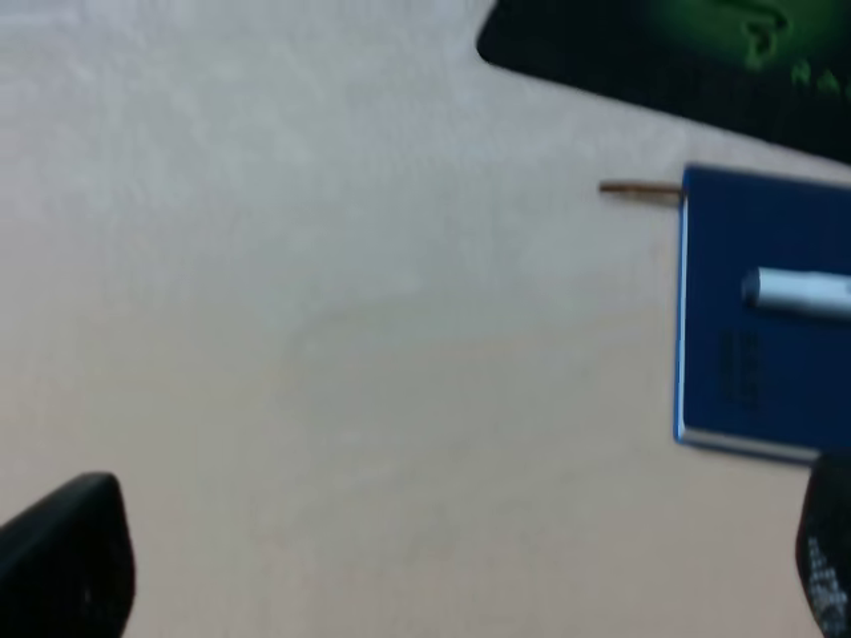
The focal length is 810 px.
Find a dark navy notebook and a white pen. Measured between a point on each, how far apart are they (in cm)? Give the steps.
Dark navy notebook: pixel (763, 378), depth: about 36.5 cm
White pen: pixel (802, 293), depth: about 37.2 cm
Gap across the image: about 4.3 cm
Depth gap = 37.2 - 36.5 = 0.7 cm
Distance = sqrt(gap across the image^2 + depth gap^2) = sqrt(4.3^2 + 0.7^2) = 4.4 cm
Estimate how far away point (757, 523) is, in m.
0.35
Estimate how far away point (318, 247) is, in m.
0.41
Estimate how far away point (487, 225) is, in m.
0.42
